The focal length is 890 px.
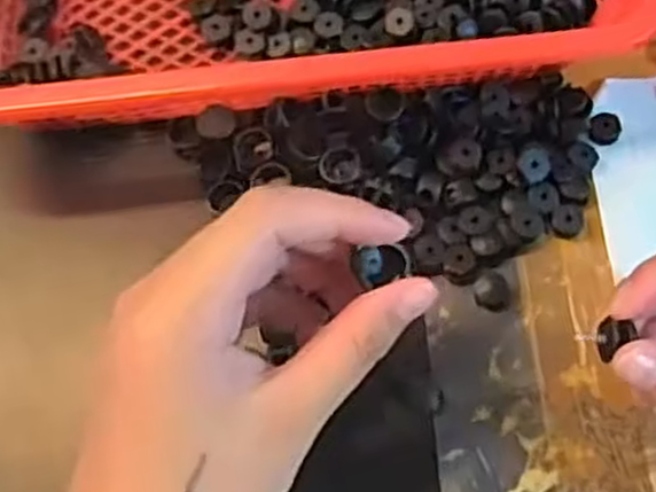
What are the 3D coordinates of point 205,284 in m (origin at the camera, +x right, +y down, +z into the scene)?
(-0.031, 0.009, 0.252)

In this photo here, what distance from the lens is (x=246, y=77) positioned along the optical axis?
38.9 centimetres

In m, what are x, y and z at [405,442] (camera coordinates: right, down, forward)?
(0.031, 0.073, 0.350)

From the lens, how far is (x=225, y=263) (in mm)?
253

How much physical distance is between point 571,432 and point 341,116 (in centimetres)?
15.7

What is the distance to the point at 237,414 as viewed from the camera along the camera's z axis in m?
0.260

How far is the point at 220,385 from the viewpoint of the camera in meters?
0.257

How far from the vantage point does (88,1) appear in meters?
0.425

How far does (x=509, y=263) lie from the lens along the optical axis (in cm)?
36.7

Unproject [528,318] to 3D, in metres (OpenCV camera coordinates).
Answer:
(0.082, 0.029, 0.359)

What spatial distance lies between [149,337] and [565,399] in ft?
0.559

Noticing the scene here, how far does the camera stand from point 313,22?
1.310ft

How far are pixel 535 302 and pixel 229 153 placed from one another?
0.141m

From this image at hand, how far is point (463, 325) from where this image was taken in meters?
0.361

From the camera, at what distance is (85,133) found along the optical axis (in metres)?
0.414
